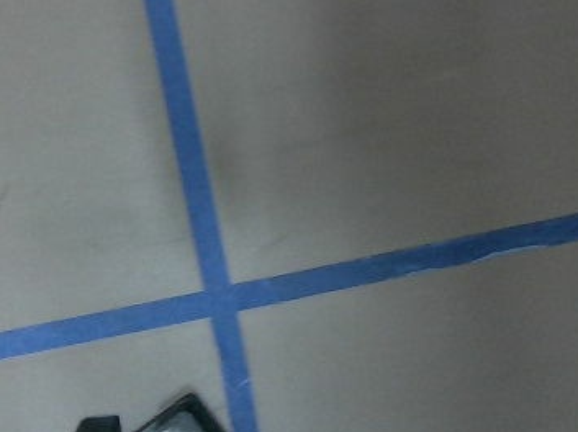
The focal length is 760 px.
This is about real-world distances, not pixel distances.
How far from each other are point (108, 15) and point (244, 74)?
0.052 metres

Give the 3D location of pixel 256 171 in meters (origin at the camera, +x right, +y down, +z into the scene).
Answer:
(-0.012, -0.016, 0.273)

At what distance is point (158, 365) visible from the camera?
284mm

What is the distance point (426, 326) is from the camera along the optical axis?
285mm

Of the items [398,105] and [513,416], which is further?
[513,416]

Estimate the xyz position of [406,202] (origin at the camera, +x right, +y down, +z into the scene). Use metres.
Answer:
(0.043, -0.005, 0.277)

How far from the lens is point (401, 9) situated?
26.5 cm

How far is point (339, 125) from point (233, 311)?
3.09 inches

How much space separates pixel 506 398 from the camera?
0.290 meters

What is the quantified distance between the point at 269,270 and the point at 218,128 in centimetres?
5.5

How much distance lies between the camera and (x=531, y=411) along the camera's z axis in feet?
0.956

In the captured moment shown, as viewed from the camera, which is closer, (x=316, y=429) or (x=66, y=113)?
(x=66, y=113)

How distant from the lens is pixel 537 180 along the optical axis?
277 mm

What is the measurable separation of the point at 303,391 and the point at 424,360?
46 mm

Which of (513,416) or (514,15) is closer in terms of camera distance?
(514,15)

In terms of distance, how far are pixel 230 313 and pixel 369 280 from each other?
0.052 metres

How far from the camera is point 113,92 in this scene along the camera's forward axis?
26.7 cm

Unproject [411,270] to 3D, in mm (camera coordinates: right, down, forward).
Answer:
(45, 20, 281)

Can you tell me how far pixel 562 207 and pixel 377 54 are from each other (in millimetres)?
88

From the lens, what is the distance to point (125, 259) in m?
0.277

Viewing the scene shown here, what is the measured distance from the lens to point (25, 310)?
279mm
